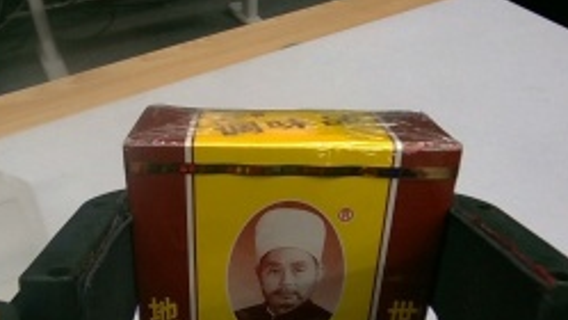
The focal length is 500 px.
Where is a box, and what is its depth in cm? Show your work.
Position in the image: (290, 202)
Endpoints: (140, 288), (429, 288)
Size in the image = 429 - 140 = 289 px
True size: about 5.4 cm
Distance from the camera = focal length * true size / size in the image = 500 * 5.4 / 289 = 9.3 cm
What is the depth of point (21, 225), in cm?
26.7
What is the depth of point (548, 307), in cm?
6.5
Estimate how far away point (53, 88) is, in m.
0.46
